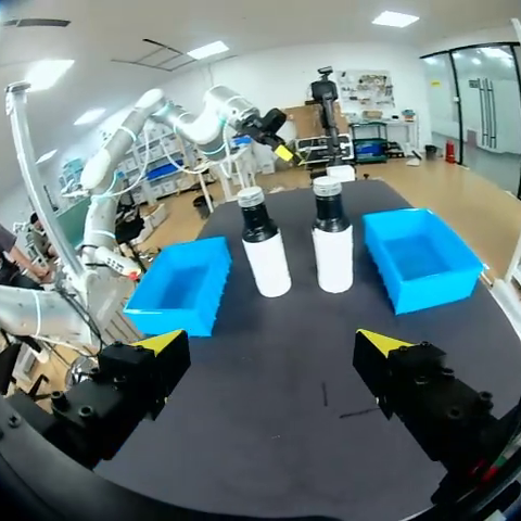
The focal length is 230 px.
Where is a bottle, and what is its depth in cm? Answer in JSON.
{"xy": [262, 238], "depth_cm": 35.2}
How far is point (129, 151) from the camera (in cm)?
365.2
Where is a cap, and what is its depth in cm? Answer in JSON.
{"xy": [327, 187], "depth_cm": 30.8}
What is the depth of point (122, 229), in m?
1.730
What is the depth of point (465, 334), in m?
0.253
